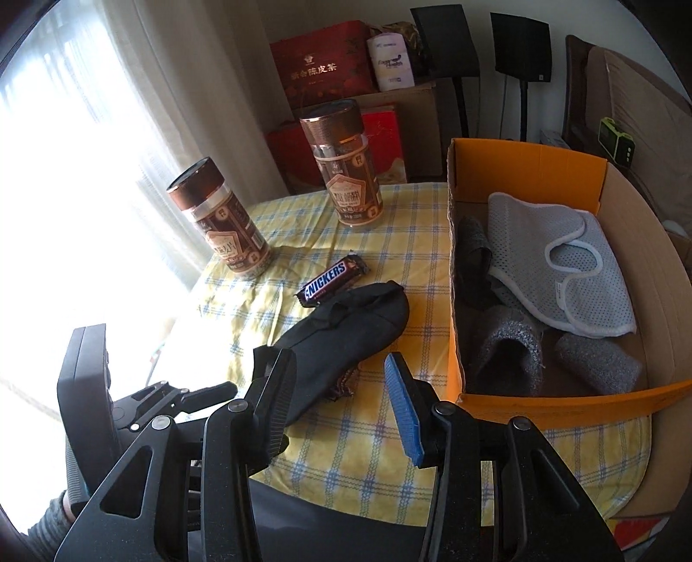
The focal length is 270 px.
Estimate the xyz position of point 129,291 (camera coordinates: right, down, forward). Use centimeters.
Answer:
(-43.9, 0.8, 43.0)

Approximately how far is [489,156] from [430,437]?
32.0cm

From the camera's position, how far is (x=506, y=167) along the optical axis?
0.850ft

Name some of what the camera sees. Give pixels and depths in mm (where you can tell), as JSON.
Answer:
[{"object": "grey mesh mask", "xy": [558, 268]}, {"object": "orange cardboard box", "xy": [532, 173], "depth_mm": 249}]

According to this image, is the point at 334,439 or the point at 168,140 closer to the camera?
the point at 334,439

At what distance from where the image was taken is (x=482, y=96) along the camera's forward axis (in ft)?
2.12

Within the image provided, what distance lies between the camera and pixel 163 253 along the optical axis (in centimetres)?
47.3

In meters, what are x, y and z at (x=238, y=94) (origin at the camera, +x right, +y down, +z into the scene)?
(-0.199, -0.380, 0.398)

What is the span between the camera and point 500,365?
13.9 centimetres

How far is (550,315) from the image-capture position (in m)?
0.17

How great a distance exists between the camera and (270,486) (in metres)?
0.18

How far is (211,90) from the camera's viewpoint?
368mm

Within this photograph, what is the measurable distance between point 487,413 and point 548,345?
12.7 cm

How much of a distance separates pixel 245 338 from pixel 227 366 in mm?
39

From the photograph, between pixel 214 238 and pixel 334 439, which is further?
pixel 214 238

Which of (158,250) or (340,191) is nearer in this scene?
(340,191)

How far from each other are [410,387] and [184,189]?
0.915 ft

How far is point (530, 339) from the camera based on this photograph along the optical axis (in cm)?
11.8
